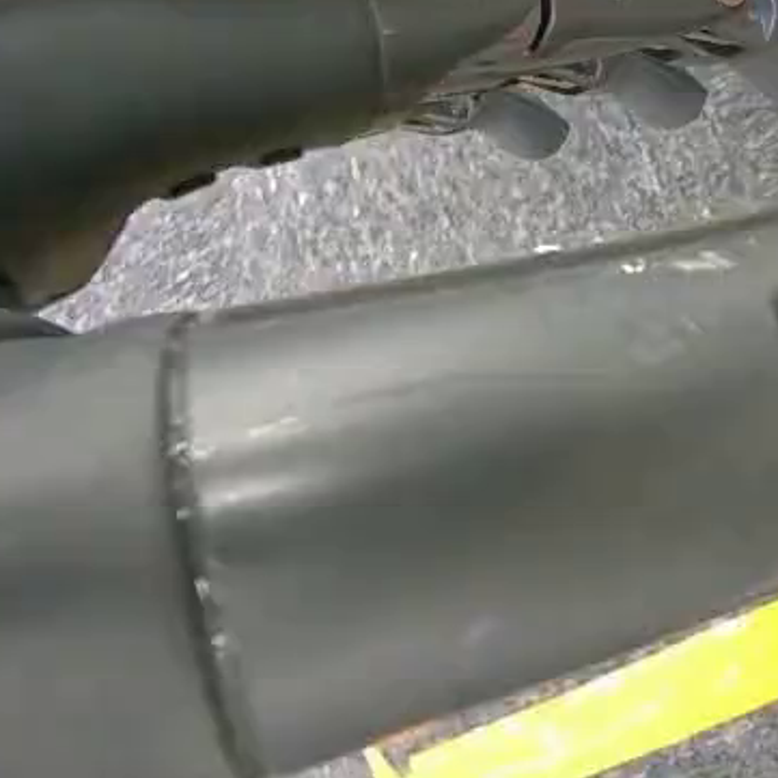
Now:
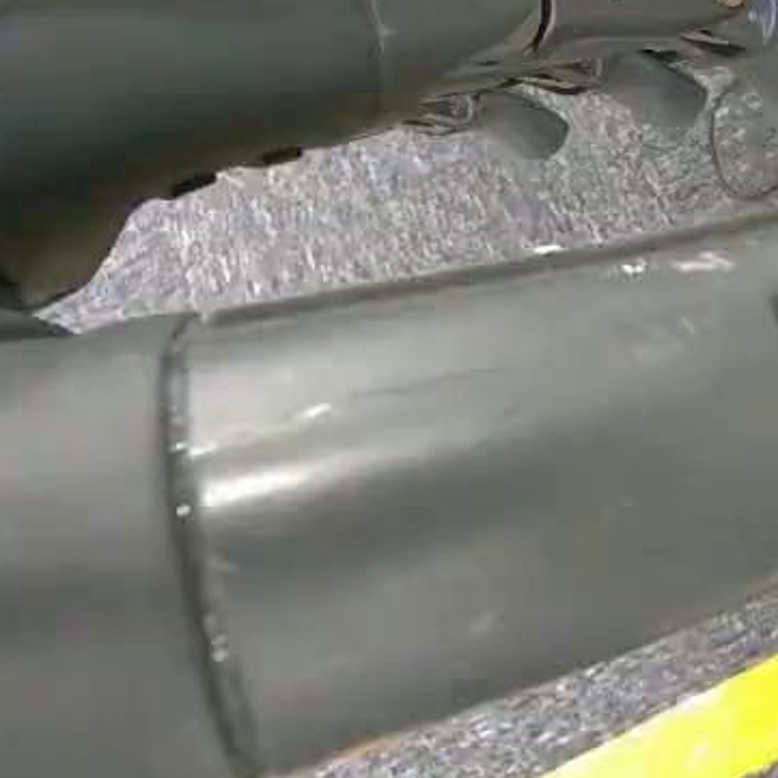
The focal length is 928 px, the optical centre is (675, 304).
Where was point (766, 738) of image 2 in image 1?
out of view
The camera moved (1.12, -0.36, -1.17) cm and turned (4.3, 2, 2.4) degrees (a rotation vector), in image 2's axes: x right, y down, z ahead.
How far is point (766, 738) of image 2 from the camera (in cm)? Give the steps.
Same point in image 1: out of view, so can't triangulate
Depth by eye ≈ 61.8 cm
